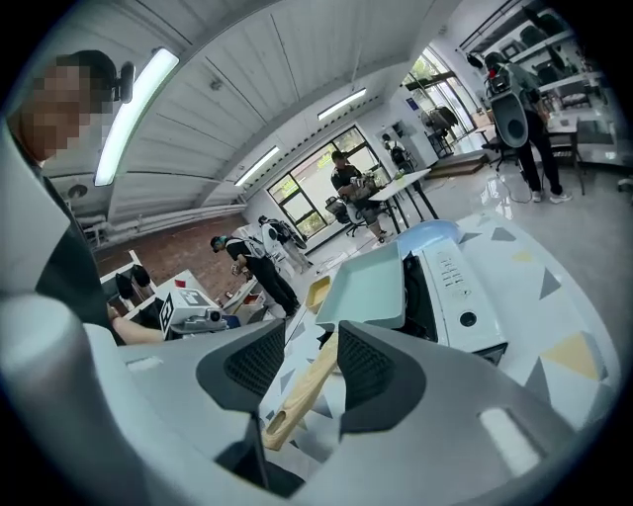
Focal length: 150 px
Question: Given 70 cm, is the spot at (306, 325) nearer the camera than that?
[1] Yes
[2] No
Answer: [1]

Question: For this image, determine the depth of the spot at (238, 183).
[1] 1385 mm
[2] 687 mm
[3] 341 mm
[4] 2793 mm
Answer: [4]

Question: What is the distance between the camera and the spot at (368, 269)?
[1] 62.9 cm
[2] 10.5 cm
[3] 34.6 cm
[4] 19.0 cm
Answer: [3]

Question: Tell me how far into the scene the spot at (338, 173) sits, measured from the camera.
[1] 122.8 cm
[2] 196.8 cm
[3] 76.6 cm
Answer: [2]

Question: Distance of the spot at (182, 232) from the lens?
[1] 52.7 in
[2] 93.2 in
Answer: [2]

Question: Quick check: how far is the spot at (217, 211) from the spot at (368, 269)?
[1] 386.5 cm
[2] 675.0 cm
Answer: [1]

